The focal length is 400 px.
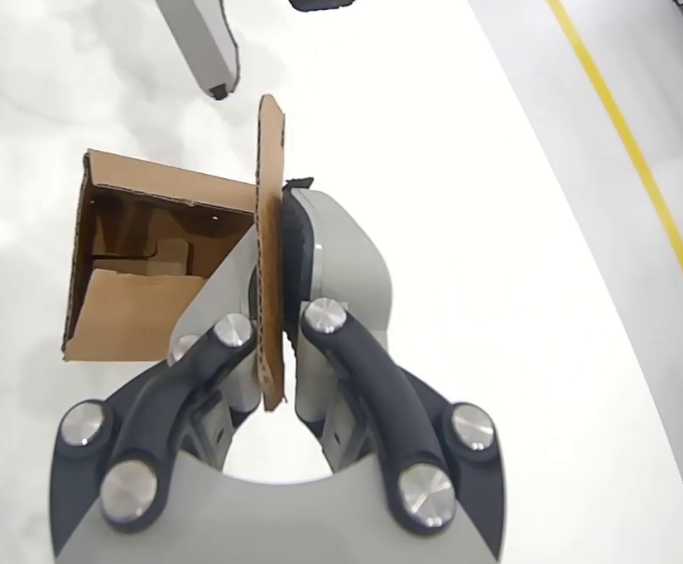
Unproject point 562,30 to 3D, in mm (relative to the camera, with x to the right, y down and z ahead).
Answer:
(933, -1045, 1606)

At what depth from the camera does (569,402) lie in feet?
1.242

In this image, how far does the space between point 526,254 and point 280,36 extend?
284 millimetres

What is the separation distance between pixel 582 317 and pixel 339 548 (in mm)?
400

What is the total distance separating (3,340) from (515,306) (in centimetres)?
37.1

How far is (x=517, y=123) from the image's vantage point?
38.5 centimetres

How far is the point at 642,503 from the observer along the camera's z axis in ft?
1.338

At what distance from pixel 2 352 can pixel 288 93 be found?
253mm

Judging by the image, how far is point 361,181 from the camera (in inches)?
12.17

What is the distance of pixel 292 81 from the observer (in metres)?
0.291

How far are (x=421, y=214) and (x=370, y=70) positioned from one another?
130mm

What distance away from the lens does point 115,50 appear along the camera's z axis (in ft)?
0.777

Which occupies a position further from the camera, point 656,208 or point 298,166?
point 656,208

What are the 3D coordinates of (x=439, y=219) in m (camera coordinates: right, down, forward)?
(0.077, -0.051, 0.336)

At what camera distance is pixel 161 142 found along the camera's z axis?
247 mm

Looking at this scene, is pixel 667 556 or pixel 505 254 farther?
pixel 667 556

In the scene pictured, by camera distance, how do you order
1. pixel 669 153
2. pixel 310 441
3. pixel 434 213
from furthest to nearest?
pixel 669 153
pixel 434 213
pixel 310 441

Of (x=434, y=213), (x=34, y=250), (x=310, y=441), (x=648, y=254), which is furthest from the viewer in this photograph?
(x=648, y=254)

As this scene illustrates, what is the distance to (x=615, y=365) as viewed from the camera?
1.336 feet

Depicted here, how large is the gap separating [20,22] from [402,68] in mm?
295

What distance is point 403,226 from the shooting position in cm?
32.1

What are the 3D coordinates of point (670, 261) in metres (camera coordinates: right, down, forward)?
(1.293, -0.079, 1.673)

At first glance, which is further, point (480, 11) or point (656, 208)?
point (656, 208)
